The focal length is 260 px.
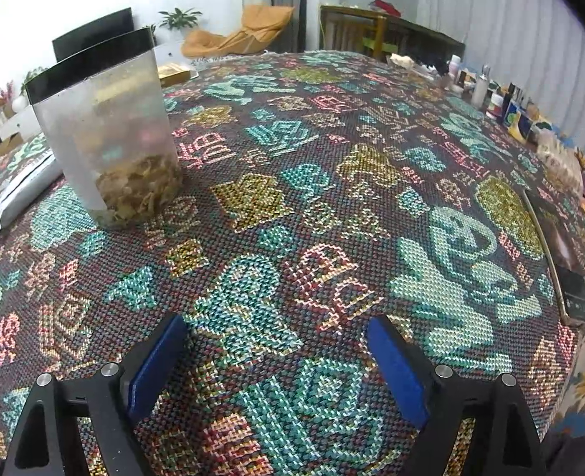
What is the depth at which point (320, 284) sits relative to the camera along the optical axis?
0.131 meters

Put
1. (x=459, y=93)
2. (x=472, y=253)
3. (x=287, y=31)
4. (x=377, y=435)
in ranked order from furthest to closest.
(x=287, y=31), (x=459, y=93), (x=472, y=253), (x=377, y=435)

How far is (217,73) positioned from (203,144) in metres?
0.273

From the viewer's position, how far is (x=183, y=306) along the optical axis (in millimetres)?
118

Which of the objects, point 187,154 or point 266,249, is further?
point 187,154

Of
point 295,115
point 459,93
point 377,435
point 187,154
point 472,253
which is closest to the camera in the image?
point 377,435

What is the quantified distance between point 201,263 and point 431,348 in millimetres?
131

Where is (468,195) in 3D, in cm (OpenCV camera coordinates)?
(16.0, -3.9, 19.2)

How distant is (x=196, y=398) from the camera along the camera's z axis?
9.0cm

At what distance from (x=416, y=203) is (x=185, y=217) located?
0.525 feet

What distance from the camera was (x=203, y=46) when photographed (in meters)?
1.535

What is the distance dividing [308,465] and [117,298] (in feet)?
0.420

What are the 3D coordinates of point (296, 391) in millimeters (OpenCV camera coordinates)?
(3, 65, 96)

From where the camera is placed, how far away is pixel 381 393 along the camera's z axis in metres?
0.095

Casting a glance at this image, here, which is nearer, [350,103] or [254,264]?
[254,264]

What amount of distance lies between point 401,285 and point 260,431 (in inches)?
4.02

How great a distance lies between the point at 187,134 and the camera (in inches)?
8.97

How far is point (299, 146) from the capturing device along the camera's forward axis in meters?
0.213

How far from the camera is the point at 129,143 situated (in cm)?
11.6

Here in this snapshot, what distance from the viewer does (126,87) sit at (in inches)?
3.80

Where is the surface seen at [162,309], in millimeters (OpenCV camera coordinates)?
(-66, 36, 116)

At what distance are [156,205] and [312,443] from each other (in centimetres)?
16.5
